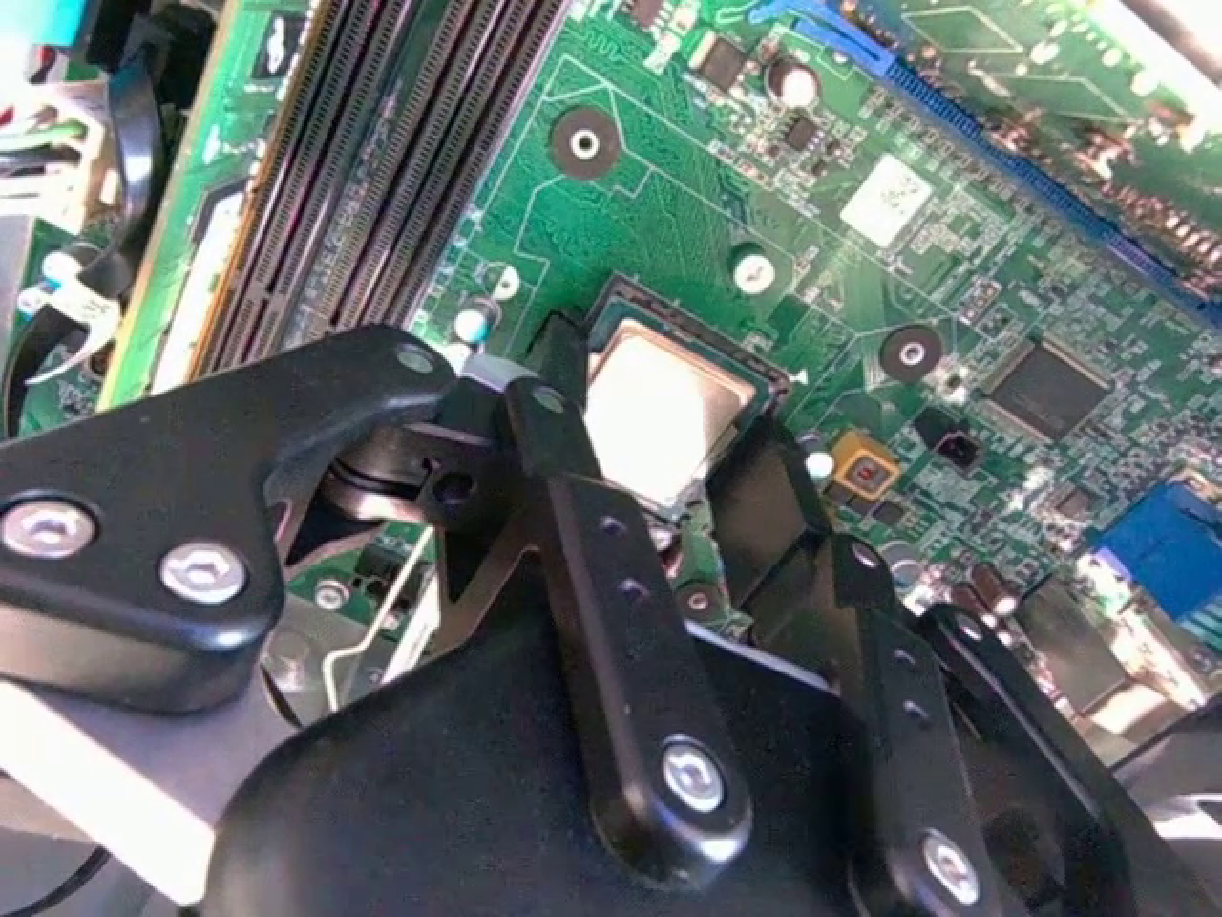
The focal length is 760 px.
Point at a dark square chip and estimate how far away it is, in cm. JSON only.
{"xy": [1045, 392], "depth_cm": 15.4}
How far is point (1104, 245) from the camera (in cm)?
13.7
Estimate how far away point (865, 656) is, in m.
0.092
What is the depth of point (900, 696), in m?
0.088
